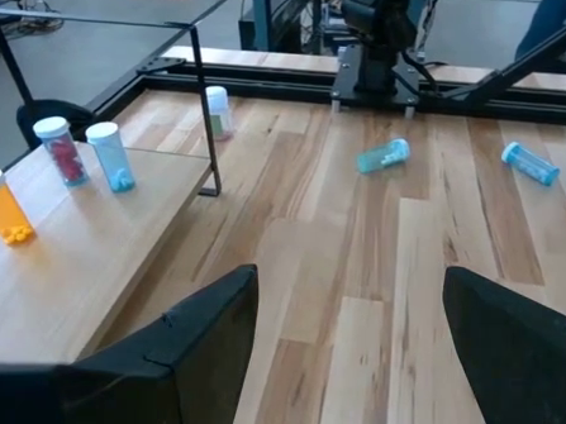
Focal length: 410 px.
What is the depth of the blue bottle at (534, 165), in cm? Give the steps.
Physical size ≈ 6.4 cm
Edges: (505, 149), (555, 177)
Size in pixels = √((555 - 505)² + (177 - 149)²) = 57 px
Distance = focal length × physical size / size in pixels = 410 × 6.4 / 57 = 46.0 cm
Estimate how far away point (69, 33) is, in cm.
312.6
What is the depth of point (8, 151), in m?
2.049
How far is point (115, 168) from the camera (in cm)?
37.2
